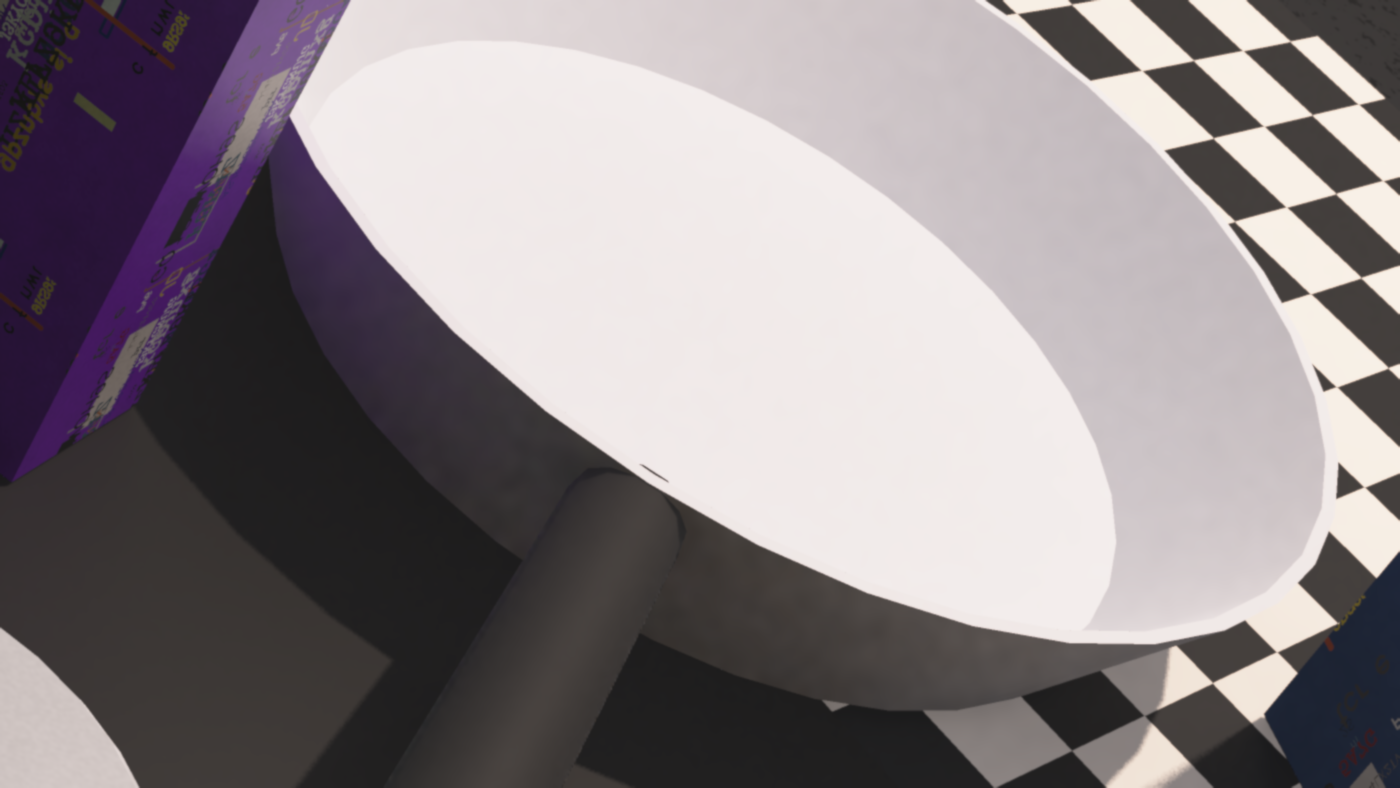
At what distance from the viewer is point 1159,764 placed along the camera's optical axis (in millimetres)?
668

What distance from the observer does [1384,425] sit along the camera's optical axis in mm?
820

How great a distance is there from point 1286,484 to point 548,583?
8.59 inches

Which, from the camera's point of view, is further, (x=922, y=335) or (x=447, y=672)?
(x=922, y=335)

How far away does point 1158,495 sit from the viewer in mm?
714

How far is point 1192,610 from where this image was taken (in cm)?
65.3

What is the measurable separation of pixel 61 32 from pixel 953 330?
26.8 centimetres

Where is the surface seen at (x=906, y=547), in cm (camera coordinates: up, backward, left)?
(-3.0, -67.1, -4.0)

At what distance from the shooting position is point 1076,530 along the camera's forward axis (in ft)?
2.32

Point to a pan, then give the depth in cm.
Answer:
[792, 352], 70.4 cm

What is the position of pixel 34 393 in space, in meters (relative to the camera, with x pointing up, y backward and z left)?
(0.000, -0.554, 0.107)

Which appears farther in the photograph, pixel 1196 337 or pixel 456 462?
pixel 1196 337

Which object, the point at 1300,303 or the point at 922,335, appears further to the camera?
the point at 1300,303

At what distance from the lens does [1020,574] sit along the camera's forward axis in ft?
2.24

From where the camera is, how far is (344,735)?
558mm

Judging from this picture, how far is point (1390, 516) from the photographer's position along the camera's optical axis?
788 mm

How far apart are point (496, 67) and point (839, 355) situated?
0.318ft

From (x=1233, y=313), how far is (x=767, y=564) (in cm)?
19.3
